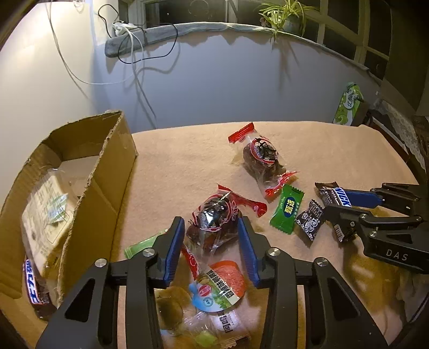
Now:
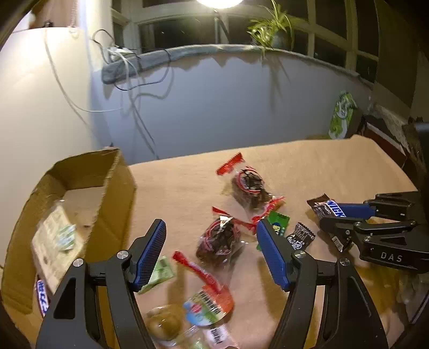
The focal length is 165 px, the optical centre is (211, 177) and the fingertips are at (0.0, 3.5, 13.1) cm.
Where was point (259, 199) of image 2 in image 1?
[273, 171]
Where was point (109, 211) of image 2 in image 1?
[106, 175]
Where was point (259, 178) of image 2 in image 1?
[273, 149]
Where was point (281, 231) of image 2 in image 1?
[296, 207]
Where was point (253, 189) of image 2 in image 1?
[267, 159]
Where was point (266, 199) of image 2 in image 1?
[279, 172]
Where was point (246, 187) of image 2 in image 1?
[259, 156]
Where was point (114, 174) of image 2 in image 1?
[114, 135]
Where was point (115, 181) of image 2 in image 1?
[114, 143]
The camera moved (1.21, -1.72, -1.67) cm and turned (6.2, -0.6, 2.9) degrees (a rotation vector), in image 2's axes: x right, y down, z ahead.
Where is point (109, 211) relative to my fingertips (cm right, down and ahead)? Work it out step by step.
Match in image 1: (106, 175)
Lens distortion: too large to triangulate
Estimated depth ≈ 13.6 cm
Right of the camera ≈ -9.9 cm
Down from the camera ≈ 3.2 cm
From the fingertips = (right, down, depth) - fingertips = (-9.9, 3.2, 13.6) - (0.0, 3.5, 13.1) = (-9.9, -0.3, 0.5) cm
Between the fingers? no
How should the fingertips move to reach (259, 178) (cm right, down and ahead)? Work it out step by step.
Match in image 1: (273, 149)
Lens distortion: too large to triangulate
Estimated depth ≈ 18.6 cm
Right of the camera ≈ 5.6 cm
Down from the camera ≈ 0.1 cm
From the fingertips = (right, down, depth) - fingertips = (5.6, 0.1, 18.6) - (0.0, 3.5, 13.1) = (5.6, -3.4, 5.5) cm
Between the fingers? no
